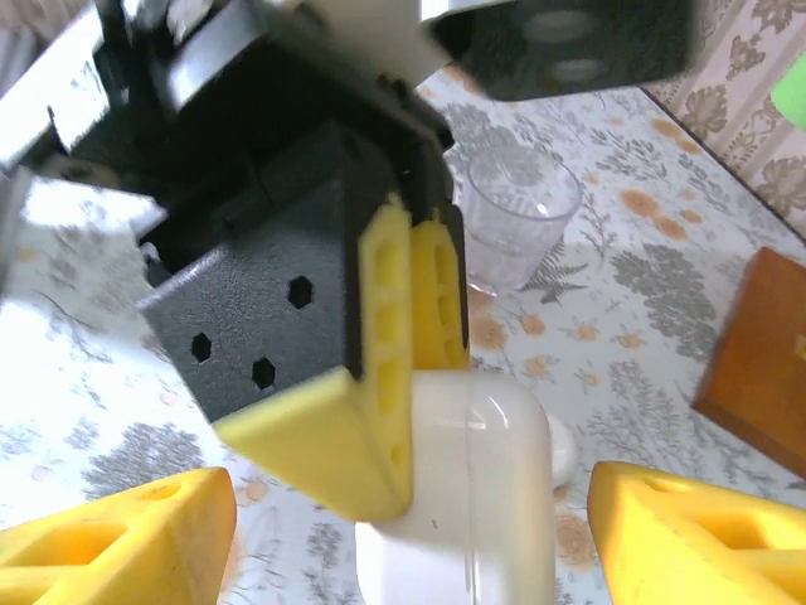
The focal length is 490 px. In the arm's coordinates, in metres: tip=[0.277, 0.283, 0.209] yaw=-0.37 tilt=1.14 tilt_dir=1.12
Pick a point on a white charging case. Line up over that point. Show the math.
White charging case: at (471, 542)
Spot straight below the gripper: (408, 498)
Gap right in the image: about 0.012 m
Gap up in the image: about -0.007 m
Image right, in the arm's axes = (cos(yaw), sin(yaw)) = (cos(-0.37), sin(-0.37)) = (0.932, -0.362)
Image up, in the arm's axes = (-sin(yaw), cos(yaw)) = (0.362, 0.932)
Move = gap right * image right + gap up * image up = 0.012 * (0.932, -0.362) + (-0.007) * (0.362, 0.932) = (0.009, -0.011) m
Target = tip + move = (0.277, 0.283) + (0.009, -0.011) = (0.286, 0.272) m
Distance to move = sqrt(0.009^2 + (-0.011)^2) = 0.014 m
Lined up already (within 0.02 m)? 0.014 < 0.02, so yes
